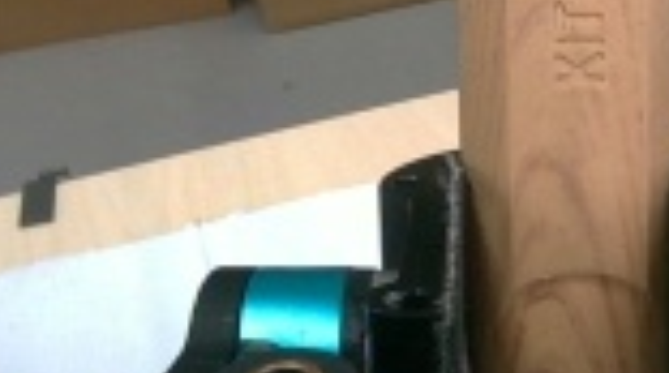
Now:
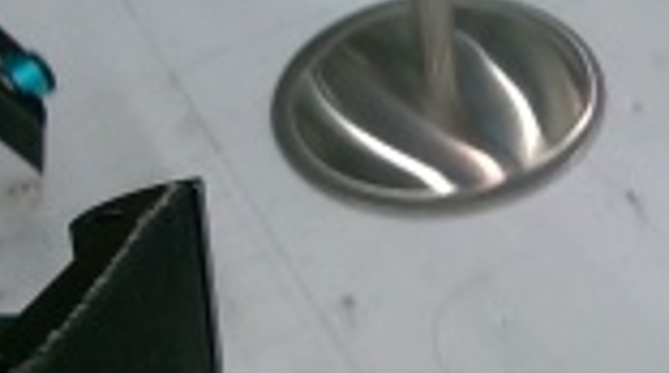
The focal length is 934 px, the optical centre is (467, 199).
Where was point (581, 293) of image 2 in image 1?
out of view
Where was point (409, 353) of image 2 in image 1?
out of view
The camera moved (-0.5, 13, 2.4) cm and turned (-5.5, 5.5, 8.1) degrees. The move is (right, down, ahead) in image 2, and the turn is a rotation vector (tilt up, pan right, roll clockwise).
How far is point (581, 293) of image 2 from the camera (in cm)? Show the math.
Same point in image 1: out of view, so can't triangulate
Estimated depth: about 33.5 cm
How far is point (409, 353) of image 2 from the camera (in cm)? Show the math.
Same point in image 1: out of view, so can't triangulate
Estimated depth: about 32.3 cm
